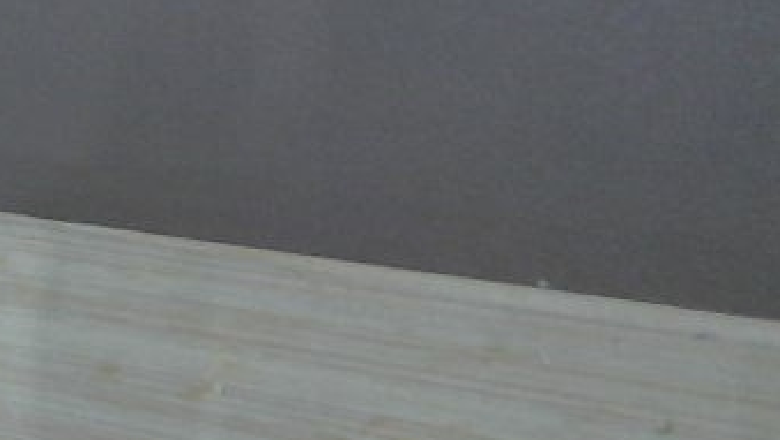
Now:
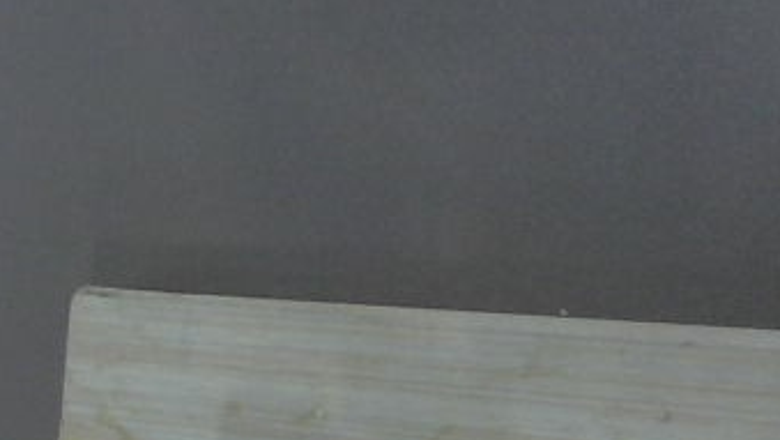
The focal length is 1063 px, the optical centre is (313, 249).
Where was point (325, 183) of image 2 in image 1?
[257, 97]
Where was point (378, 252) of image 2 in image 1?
[315, 189]
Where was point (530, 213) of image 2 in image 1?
[510, 154]
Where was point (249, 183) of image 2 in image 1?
[162, 90]
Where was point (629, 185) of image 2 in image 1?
[640, 128]
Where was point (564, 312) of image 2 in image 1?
[543, 283]
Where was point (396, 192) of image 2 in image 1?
[345, 115]
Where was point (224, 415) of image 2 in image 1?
[97, 379]
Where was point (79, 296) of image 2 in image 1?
out of view
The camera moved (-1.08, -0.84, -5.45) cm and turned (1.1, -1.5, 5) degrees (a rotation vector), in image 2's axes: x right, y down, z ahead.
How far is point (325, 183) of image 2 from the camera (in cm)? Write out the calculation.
In image 1: (257, 97)
Lens distortion: small
With the camera's turn undone = (257, 97) rotated by (-1.1, 1.5, -5) degrees = (273, 122)
Parallax in y = 122 - 183 = -61 px
Pixels from centre = 122 - 249 = -127 px
Depth = (focal length × move down - pixels from centre × move ahead) / parallax = (1063 × (-0.84) - (-127) × (-5.45)) / (-61) = (-892.92 - 692.15) / (-61) = -1585.07 / (-61) = 26.0 cm
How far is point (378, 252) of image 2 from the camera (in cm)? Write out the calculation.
In image 1: (315, 189)
Lens distortion: small
With the camera's turn undone = (315, 189) rotated by (-1.1, 1.5, -5) degrees = (338, 208)
Parallax in y = 208 - 252 = -44 px
Pixels from centre = 208 - 249 = -41 px
Depth = (focal length × move down - pixels from centre × move ahead) / parallax = (1063 × (-0.84) - (-41) × (-5.45)) / (-44) = (-892.92 - 223.45) / (-44) = -1116.37 / (-44) = 25.4 cm
